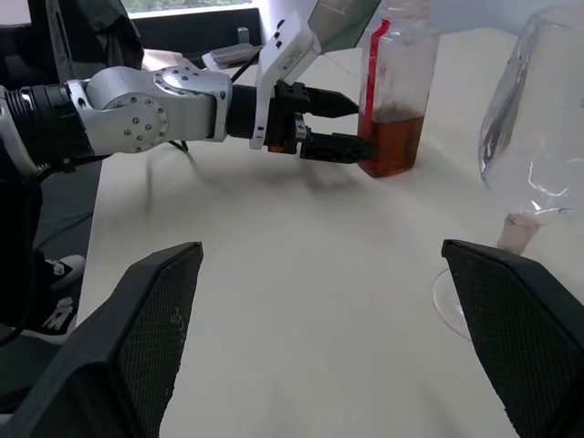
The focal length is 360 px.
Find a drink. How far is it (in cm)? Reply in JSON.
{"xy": [396, 139], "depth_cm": 34.5}
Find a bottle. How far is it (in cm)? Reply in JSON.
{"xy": [400, 52], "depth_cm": 29.6}
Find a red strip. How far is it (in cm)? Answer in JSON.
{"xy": [371, 78], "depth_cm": 31.4}
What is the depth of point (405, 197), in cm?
34.0
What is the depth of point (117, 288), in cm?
7.2
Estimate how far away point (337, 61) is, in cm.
66.6
